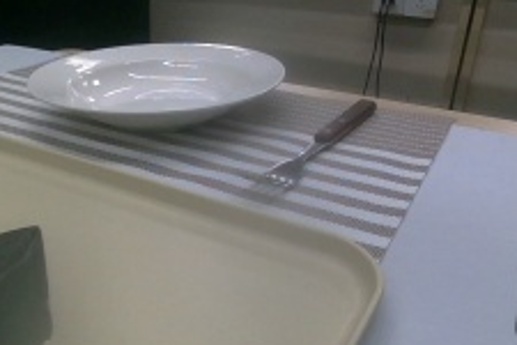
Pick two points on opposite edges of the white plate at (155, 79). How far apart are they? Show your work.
Physical size ~ 19.4 cm
Opposite edges: (28, 86), (276, 86)
Size in the image = 276 - 28 = 248 px
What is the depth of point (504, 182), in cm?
32.0
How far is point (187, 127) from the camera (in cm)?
39.1
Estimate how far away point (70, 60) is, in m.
0.457
